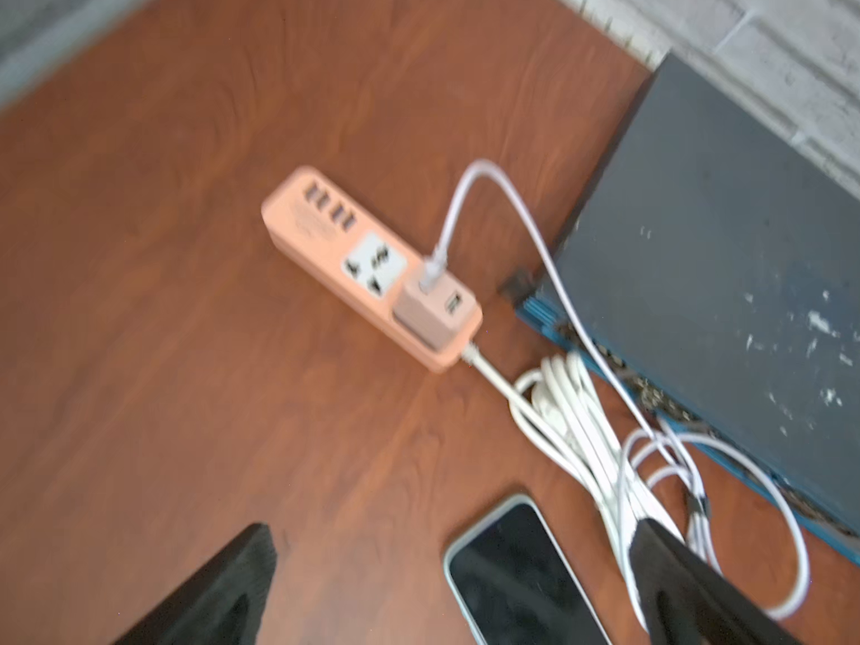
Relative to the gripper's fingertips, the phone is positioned 3.9 cm right, 17.7 cm down and 8.8 cm forward.
